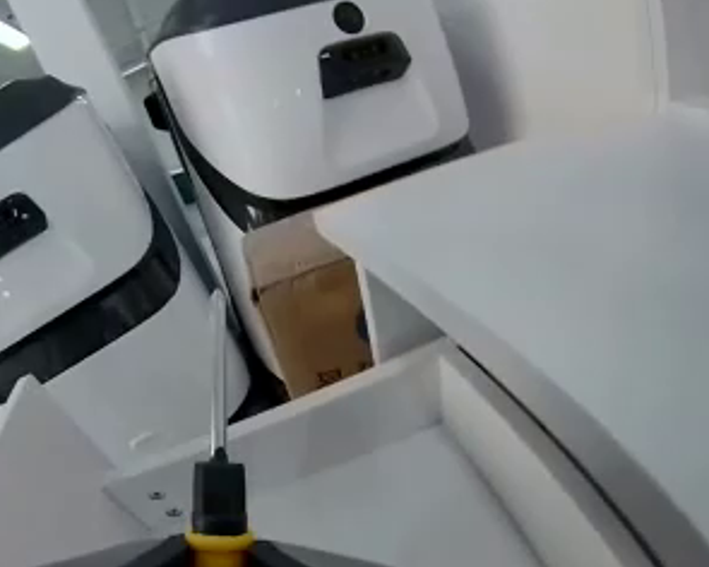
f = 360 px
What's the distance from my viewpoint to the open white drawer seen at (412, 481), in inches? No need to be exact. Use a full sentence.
The range from the camera to the open white drawer seen at (412, 481) is 11 inches.
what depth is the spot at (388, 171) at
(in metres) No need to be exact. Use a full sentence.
The range from the camera to the spot at (388, 171) is 0.64 metres.
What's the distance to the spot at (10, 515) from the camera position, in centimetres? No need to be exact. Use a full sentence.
The range from the camera to the spot at (10, 515) is 10 centimetres.
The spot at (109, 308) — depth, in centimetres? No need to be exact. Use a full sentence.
The camera is separated from the spot at (109, 308) by 53 centimetres.
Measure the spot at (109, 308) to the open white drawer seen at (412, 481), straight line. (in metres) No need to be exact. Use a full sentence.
The distance separating the spot at (109, 308) and the open white drawer seen at (412, 481) is roughly 0.55 metres.
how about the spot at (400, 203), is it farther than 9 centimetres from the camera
Yep
